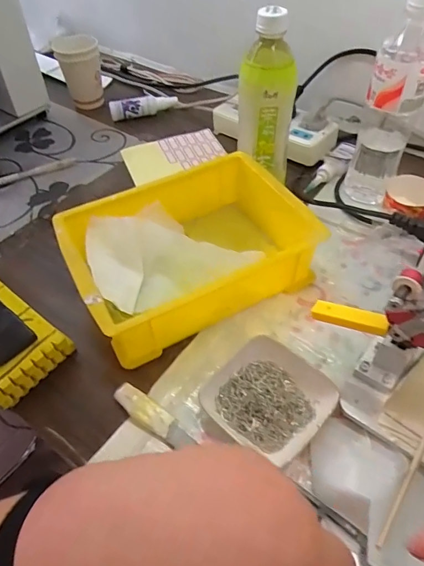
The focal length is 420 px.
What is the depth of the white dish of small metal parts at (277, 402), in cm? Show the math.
Edges: (224, 364), (315, 435)
Real size ~ 10.3 cm
Size in pixels = sqrt((315 - 224)**2 + (435 - 364)**2) = 115 px
Distance from the camera = focal length * real size / size in pixels = 420 * 10.3 / 115 = 37.6 cm
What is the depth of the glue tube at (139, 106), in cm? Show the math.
Edges: (109, 112), (178, 100)
Real size ~ 11.6 cm
Size in pixels = sqrt((178 - 109)**2 + (112 - 100)**2) = 70 px
Distance from the camera = focal length * real size / size in pixels = 420 * 11.6 / 70 = 69.6 cm
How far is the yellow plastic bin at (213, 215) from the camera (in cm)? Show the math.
Edges: (88, 310), (304, 204)
Real size ~ 26.3 cm
Size in pixels = sqrt((304 - 88)**2 + (310 - 204)**2) = 241 px
Distance from the camera = focal length * real size / size in pixels = 420 * 26.3 / 241 = 45.8 cm
